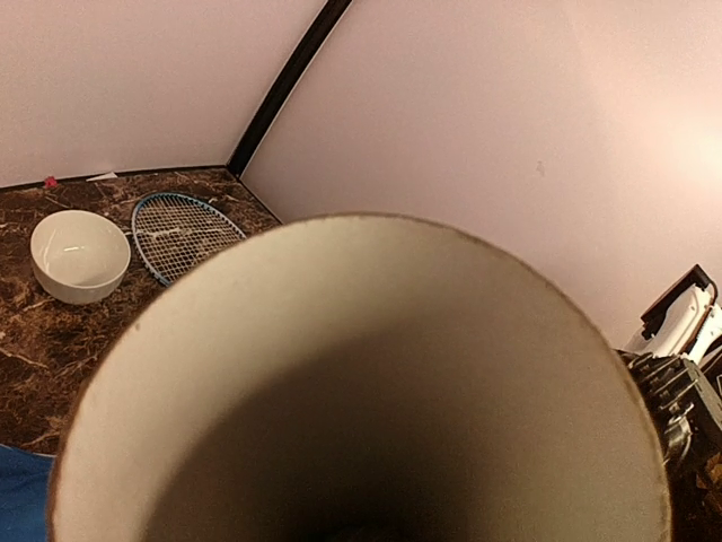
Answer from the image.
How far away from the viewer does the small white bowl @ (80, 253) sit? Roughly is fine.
About 37 cm.
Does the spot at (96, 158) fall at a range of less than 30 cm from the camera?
no
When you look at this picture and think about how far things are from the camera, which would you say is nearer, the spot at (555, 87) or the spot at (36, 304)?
The spot at (36, 304) sits closer.
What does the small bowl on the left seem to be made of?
Glazed ceramic or porcelain
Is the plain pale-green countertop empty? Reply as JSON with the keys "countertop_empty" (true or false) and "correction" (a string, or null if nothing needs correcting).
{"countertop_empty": false, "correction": "The countertop is not plain pale green; it is dark brown with a marbled pattern."}
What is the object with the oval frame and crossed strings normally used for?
Hitting a shuttlecock or ball in a racket sport
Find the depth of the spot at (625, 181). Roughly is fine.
Roughly 52 cm.
